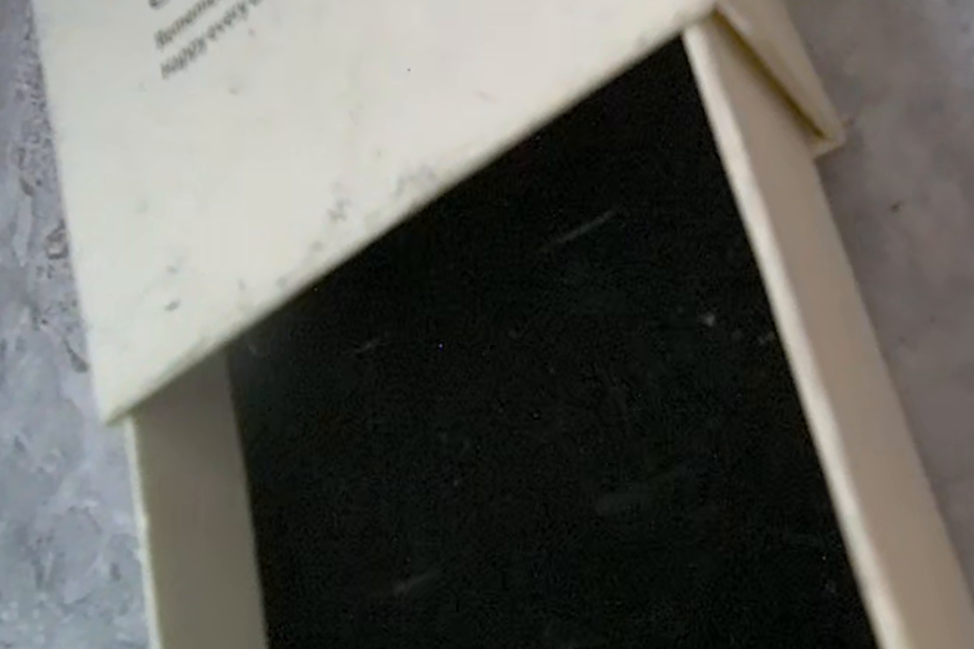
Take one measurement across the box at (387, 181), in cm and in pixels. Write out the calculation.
Physical size ≈ 8.8 cm
Opposite edges: (72, 245), (823, 94)
Size in pixels = √((823 − 72)² + (245 − 94)²) = 766 px
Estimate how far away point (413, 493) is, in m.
0.114
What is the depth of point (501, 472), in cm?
10.9
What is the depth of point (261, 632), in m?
0.119
